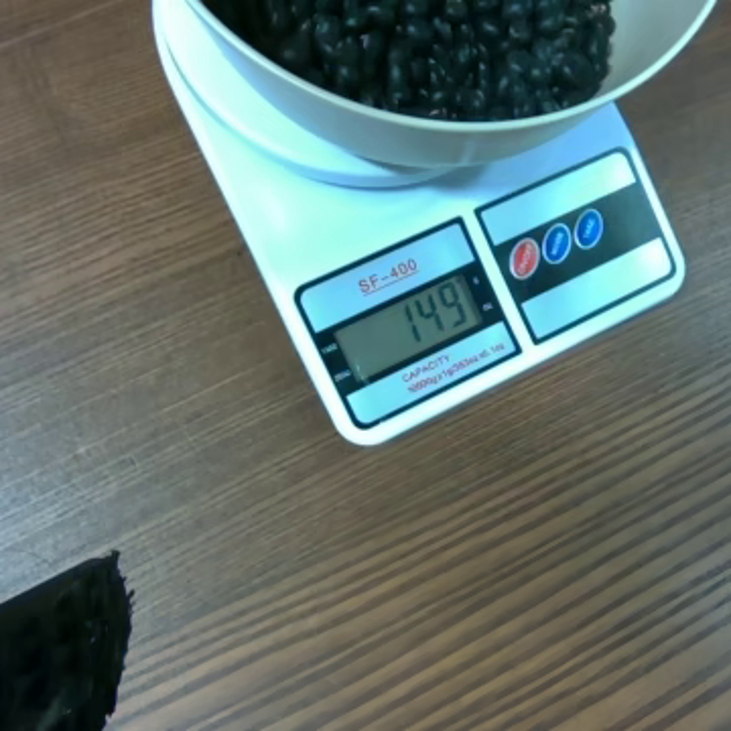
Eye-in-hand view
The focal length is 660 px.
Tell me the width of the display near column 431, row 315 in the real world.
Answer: 2.0 cm
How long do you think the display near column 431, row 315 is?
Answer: 5.1 cm
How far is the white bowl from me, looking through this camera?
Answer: 17.4 cm
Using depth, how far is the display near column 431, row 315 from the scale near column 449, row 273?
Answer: 1.7 cm
